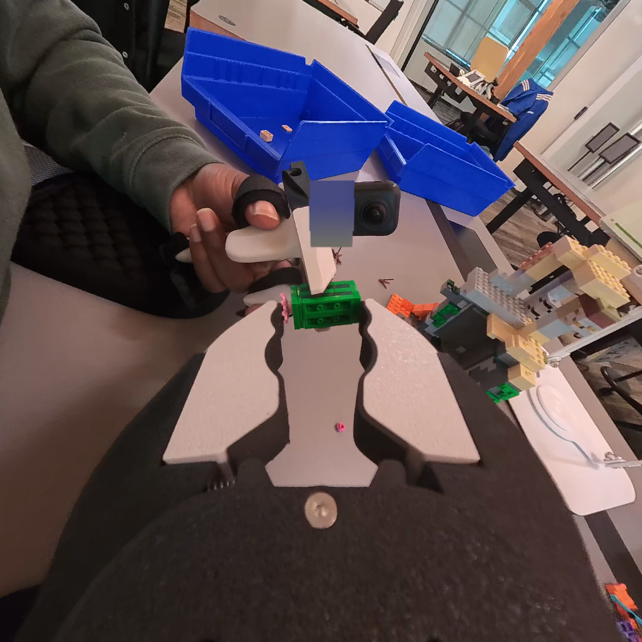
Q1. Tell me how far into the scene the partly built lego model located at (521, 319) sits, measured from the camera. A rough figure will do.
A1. 276 mm

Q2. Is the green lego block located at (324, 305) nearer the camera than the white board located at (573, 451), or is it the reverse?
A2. The green lego block

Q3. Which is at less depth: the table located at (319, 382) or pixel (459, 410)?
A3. Pixel (459, 410)

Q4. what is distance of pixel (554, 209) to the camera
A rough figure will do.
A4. 1642 mm

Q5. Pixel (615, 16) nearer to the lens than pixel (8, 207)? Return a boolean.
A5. False

